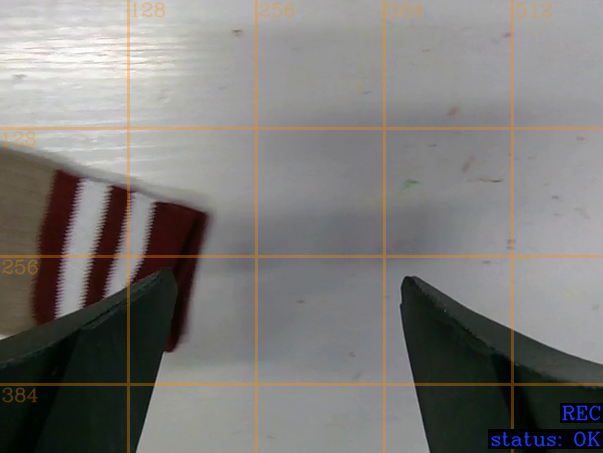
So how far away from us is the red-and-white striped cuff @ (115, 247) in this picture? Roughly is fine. Around 19 cm.
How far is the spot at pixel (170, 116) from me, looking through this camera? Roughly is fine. Around 18 cm.
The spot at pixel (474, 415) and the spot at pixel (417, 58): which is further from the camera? The spot at pixel (417, 58).
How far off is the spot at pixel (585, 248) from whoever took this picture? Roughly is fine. Around 23 cm.
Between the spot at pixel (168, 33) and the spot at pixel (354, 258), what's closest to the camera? The spot at pixel (168, 33).
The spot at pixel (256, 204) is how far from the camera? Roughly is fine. Around 20 cm.
